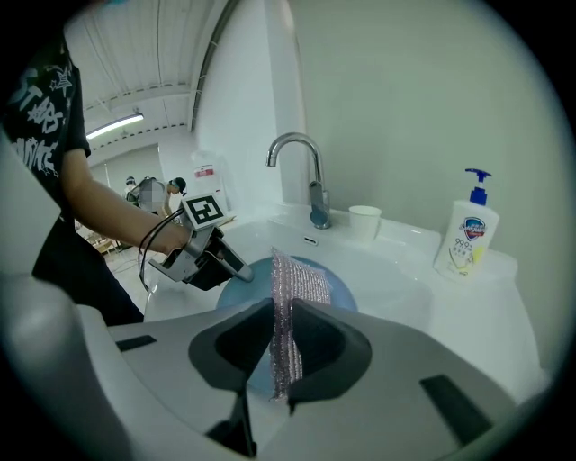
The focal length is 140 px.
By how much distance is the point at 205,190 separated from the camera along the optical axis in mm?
1257

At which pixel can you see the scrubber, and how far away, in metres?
(289, 292), 0.114 metres

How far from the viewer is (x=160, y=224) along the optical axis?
0.184m

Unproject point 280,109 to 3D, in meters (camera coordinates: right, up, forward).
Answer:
(-0.020, 0.531, 0.466)

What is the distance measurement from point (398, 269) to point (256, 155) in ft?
2.512

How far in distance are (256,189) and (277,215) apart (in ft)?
1.057

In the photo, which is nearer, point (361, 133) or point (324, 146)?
point (361, 133)

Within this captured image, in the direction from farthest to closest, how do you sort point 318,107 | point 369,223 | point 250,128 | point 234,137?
point 234,137 → point 250,128 → point 318,107 → point 369,223

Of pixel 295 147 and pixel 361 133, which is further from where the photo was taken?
pixel 295 147

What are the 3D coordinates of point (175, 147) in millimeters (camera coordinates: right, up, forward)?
(-2929, 2298, 2700)

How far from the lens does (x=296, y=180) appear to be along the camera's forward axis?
62.0cm

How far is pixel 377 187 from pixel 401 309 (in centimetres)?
38.7

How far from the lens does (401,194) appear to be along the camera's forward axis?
34.9cm

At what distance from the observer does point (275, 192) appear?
2.083ft

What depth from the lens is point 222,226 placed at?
22.01 inches

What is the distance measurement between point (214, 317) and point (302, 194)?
25.96 inches

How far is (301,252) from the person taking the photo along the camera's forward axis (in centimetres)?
41.5

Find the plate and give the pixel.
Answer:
(339, 287)

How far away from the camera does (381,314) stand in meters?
0.224
